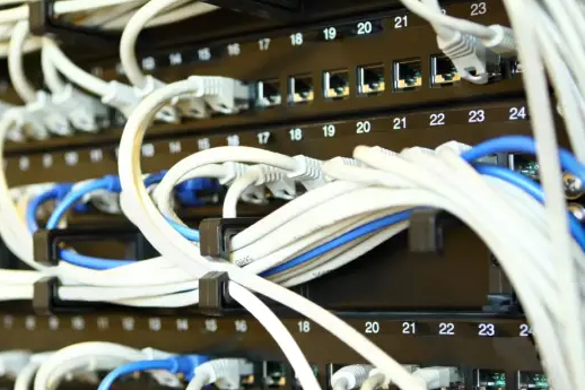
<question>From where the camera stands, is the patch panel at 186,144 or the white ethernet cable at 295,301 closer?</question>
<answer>The white ethernet cable.</answer>
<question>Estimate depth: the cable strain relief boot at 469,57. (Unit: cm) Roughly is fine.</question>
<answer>63 centimetres.</answer>
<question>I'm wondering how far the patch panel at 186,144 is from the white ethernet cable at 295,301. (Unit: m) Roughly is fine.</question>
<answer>0.16 metres.</answer>
